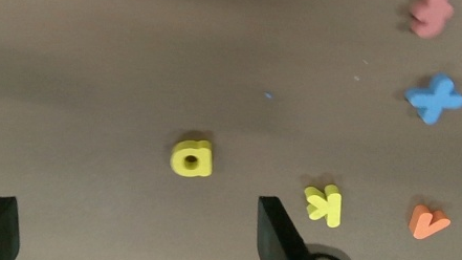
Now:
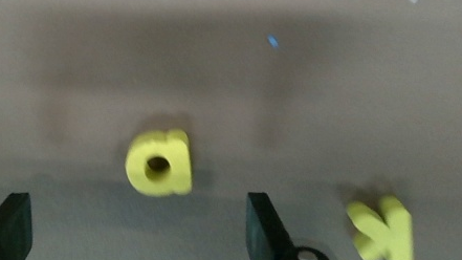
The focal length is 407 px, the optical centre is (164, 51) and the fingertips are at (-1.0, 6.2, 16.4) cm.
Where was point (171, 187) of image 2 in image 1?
[198, 172]
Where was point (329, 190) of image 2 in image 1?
[295, 178]
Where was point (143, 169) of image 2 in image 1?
[182, 162]
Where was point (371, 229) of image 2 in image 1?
[317, 202]
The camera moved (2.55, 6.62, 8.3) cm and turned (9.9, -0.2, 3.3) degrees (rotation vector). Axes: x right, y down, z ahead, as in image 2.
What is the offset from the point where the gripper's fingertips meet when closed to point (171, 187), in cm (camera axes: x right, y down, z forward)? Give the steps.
Match in image 1: (198, 172)
Lens distortion: small
Without the rotation = (198, 172) rotated by (-9.9, 0.2, -3.3) degrees = (211, 251)
Parallax in y = 251 - 187 = 64 px
Pixels from centre = 251 - 51 = 200 px
Depth = (focal length * move down - pixels from centre * move ahead) / parallax = (407 * 6.62 - 200 * 8.3) / 64 = (2694.34 - 1660) / 64 = 1034.34 / 64 = 16.2 cm
Right of the camera = (x - centre x) * depth / focal length = (171 - 164) * 16.2 / 407 = 0.3 cm
Down from the camera = (y - centre y) * depth / focal length = (187 - 51) * 16.2 / 407 = 5.4 cm
Offset = (right, down, depth) - fingertips = (0.3, 5.4, 16.2) - (-1.0, 6.2, 16.4) = (1.3, -0.8, -0.2) cm
Between the fingers? yes
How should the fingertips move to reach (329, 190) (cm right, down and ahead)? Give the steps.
Match in image 1: (295, 178)
Lens distortion: small
Without the rotation = (295, 178) rotated by (-9.9, 0.2, -3.3) degrees = (316, 252)
Parallax in y = 252 - 190 = 62 px
Pixels from centre = 252 - 51 = 201 px
Depth = (focal length * move down - pixels from centre * move ahead) / parallax = (407 * 6.62 - 201 * 8.3) / 62 = (2694.34 - 1668.3) / 62 = 1026.04 / 62 = 16.5 cm
Right of the camera = (x - centre x) * depth / focal length = (329 - 164) * 16.5 / 407 = 6.7 cm
Down from the camera = (y - centre y) * depth / focal length = (190 - 51) * 16.5 / 407 = 5.6 cm
Offset = (right, down, depth) - fingertips = (6.7, 5.6, 16.5) - (-1.0, 6.2, 16.4) = (7.7, -0.6, 0.1) cm
Between the fingers? no
